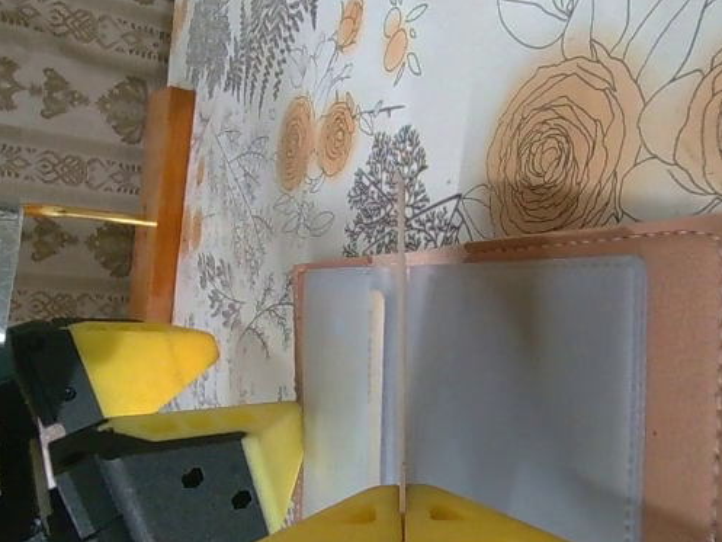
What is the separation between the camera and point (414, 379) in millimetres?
143

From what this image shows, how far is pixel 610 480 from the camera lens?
8.9 cm

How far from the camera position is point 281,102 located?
0.260m

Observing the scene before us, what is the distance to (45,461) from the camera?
191 mm

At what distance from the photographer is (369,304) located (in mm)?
159

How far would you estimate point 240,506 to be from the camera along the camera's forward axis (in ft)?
0.530

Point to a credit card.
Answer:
[401, 336]

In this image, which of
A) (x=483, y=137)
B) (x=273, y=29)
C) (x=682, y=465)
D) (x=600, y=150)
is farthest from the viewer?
(x=273, y=29)

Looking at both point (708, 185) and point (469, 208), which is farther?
point (469, 208)

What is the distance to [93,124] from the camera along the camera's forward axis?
59.9 centimetres

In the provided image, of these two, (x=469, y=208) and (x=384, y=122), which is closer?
(x=469, y=208)

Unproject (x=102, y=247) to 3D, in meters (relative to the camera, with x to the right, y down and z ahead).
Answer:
(-0.274, -0.024, 0.620)

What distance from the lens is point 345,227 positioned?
0.633ft

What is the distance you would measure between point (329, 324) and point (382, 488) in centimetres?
9.7

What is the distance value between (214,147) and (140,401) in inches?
6.80

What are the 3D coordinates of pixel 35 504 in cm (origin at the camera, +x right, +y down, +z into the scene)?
(-9.4, 6.8, 16.6)

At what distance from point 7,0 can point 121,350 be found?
1.529 feet
